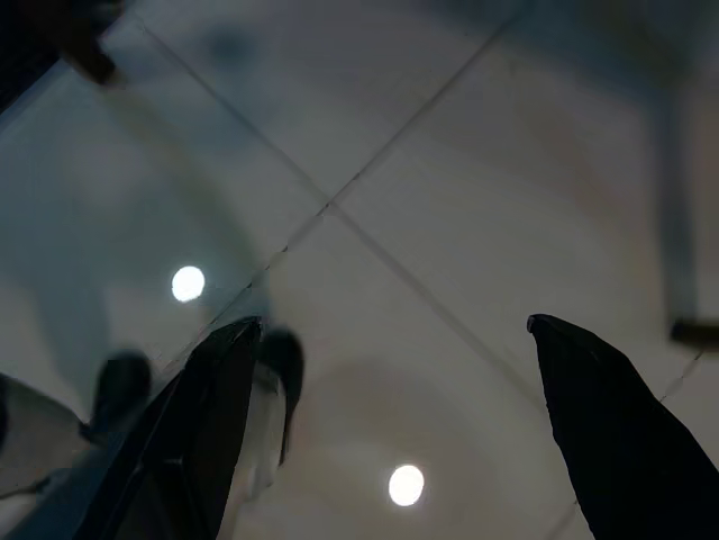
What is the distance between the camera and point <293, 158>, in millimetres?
623 millimetres
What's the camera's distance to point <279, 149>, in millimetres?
626 millimetres
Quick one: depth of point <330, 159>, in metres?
0.619 metres
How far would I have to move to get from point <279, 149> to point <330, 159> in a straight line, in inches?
2.9 inches
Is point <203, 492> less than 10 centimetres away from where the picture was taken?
yep
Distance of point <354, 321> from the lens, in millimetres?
600 millimetres
